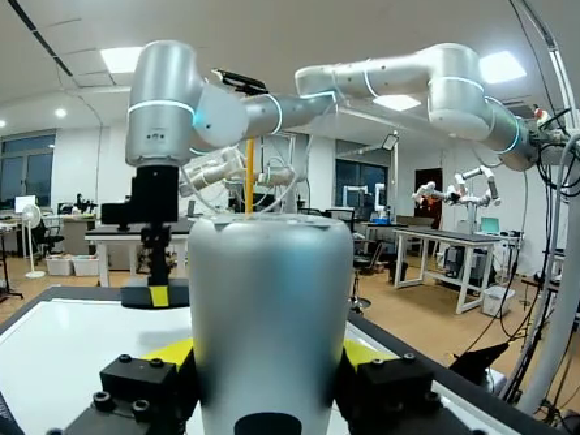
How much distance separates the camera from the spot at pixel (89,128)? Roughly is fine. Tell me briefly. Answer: Around 410 centimeters.
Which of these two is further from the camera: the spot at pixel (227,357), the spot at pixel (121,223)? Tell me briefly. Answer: The spot at pixel (121,223), I'd say.
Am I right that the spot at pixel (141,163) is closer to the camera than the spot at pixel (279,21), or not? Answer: Yes.
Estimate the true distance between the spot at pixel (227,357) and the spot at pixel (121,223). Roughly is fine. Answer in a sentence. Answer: They're about 31 centimeters apart.
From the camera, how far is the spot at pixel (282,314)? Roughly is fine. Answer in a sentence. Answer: Its depth is about 7 centimeters.
